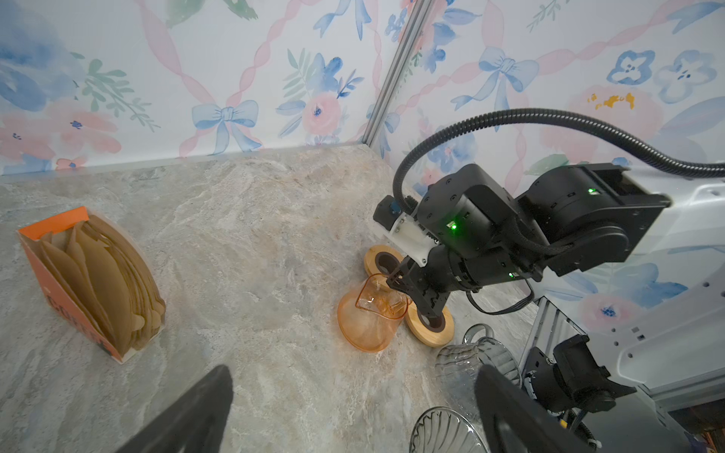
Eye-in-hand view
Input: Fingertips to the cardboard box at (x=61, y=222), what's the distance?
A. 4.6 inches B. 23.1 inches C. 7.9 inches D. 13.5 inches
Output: D
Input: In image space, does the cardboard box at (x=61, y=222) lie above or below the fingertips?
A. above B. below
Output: A
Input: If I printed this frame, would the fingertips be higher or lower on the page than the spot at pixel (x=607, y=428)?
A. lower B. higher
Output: B
